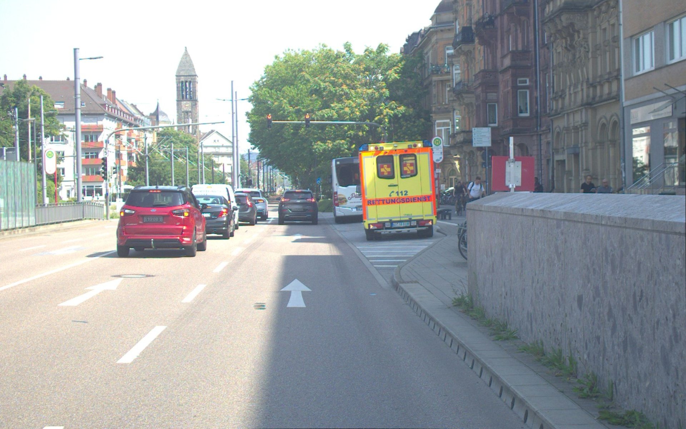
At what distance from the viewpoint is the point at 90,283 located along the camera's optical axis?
19846 mm

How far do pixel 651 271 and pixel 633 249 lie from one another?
379 millimetres

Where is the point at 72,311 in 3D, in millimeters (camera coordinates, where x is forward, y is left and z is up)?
(15424, 3383, -1272)

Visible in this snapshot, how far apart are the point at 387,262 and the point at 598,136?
30644 millimetres

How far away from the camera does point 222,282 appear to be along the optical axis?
2048 cm

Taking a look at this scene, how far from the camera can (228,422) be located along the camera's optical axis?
8.24m

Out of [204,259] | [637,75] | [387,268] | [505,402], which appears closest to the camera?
[505,402]

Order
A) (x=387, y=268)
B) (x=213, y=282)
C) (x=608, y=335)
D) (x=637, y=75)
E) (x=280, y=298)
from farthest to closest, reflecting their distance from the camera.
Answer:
(x=637, y=75) > (x=387, y=268) > (x=213, y=282) > (x=280, y=298) > (x=608, y=335)

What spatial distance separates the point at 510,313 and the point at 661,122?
115 ft

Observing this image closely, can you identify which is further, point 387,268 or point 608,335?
point 387,268

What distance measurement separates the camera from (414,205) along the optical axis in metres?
34.8

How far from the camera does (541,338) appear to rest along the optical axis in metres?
10.6

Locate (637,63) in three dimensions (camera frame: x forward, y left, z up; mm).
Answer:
(48758, -11844, 5810)

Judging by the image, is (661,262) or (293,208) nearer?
(661,262)

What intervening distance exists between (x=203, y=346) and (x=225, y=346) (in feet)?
0.75

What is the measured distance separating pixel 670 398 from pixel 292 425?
8.23 feet

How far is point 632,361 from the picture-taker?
7.67m

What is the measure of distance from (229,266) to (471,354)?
13.5 m

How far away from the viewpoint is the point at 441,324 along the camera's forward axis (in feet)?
44.5

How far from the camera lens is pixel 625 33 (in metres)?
51.5

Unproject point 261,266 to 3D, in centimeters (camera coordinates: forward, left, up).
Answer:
(2445, 159, -111)

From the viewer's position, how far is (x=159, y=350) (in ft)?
38.6
